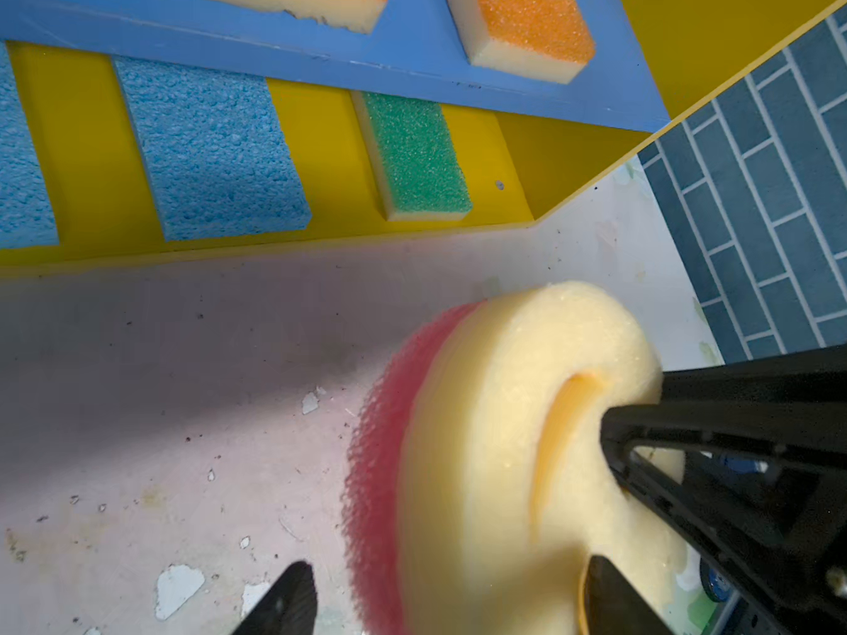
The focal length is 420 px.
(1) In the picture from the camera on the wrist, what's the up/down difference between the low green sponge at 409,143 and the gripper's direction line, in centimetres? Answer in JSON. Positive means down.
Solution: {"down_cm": -6.4}
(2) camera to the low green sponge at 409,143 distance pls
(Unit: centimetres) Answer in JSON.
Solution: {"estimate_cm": 31.1}
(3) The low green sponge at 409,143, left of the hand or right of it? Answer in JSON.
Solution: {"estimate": "left"}
